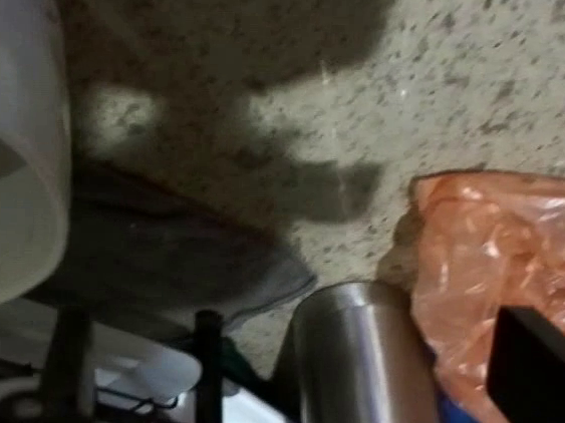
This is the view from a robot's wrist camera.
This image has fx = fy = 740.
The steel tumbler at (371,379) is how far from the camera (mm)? 398 millimetres
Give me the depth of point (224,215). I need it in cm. 37.3 centimetres
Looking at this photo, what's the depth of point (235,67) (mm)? 301 millimetres
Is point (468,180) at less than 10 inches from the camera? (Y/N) N
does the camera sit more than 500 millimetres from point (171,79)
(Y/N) N
